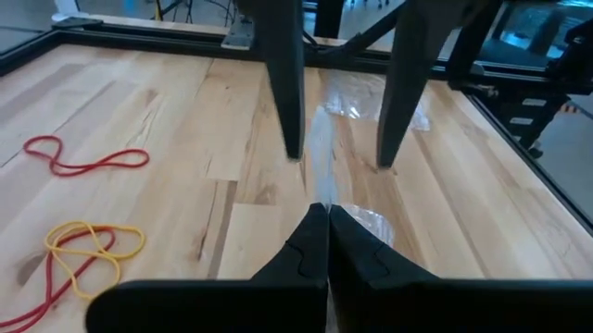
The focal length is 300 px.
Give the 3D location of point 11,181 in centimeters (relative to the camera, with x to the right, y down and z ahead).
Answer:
(-27.1, 1.1, 28.0)

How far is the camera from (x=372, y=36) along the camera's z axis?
53.8 centimetres

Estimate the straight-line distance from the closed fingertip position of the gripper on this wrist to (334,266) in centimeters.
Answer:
2.6

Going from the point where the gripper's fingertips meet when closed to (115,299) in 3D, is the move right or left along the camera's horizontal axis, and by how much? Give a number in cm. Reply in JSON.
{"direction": "left", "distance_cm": 3.1}

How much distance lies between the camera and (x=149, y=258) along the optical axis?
236 mm

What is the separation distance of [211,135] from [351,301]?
1.079ft

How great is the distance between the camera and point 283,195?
30.4 cm

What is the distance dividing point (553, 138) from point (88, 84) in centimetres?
246.4

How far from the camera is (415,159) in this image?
0.37 meters

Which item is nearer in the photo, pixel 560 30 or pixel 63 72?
pixel 63 72

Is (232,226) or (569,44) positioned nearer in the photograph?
(232,226)

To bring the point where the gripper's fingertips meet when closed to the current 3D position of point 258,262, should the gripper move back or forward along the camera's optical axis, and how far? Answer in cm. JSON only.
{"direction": "forward", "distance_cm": 13.5}

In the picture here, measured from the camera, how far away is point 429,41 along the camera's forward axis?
97 mm

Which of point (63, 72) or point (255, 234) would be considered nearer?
point (255, 234)

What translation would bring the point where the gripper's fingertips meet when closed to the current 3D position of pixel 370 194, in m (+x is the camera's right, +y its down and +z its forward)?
(0.065, 0.007, 0.208)

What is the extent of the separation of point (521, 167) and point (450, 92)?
21.3cm

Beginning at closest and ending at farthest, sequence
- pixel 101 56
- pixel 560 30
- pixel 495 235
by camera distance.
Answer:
1. pixel 495 235
2. pixel 101 56
3. pixel 560 30

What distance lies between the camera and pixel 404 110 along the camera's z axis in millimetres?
101

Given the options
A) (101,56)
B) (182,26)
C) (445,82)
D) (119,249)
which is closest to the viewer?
(119,249)

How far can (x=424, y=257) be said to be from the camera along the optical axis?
263 millimetres

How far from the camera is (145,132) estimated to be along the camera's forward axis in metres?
0.36

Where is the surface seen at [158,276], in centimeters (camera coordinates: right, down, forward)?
(-10.6, 8.1, 22.6)

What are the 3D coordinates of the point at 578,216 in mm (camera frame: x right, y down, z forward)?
(304, 51, 323)

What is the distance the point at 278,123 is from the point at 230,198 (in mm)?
148

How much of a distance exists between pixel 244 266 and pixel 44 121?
0.32 meters

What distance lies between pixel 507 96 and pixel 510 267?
1.534ft

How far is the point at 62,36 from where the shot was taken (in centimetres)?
53.2
